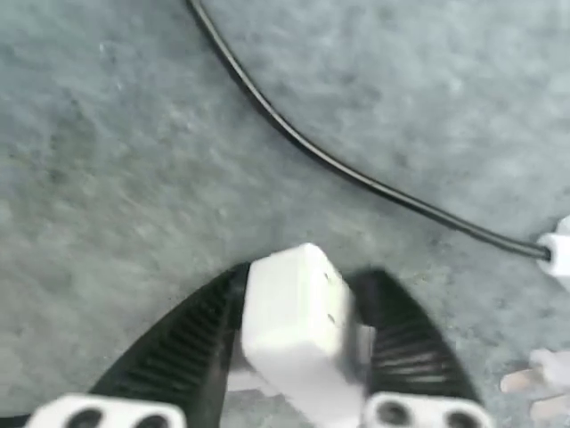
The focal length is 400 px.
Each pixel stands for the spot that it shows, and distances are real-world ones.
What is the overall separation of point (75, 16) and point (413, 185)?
84mm

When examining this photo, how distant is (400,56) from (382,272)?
55mm

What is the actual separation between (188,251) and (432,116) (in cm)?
7.0

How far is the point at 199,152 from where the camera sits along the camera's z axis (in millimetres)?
96

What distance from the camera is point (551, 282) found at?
4.38 inches

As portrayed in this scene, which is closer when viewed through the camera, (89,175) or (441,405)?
(441,405)

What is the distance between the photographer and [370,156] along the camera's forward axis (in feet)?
0.32

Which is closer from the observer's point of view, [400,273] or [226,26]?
[226,26]

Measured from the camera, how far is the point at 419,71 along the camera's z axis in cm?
8.7

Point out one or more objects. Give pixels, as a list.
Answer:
- plain white block (299,329)

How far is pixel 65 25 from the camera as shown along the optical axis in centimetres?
8.4

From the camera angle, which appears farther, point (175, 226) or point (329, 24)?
point (175, 226)

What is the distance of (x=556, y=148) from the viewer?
95 mm

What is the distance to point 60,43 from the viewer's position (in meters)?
0.09

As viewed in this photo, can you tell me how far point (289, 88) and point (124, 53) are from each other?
1.42 inches

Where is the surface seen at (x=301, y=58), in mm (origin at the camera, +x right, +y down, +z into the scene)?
(2, -33, 86)

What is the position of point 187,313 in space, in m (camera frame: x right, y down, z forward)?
(-0.026, 0.024, 0.099)

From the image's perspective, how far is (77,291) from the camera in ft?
0.38
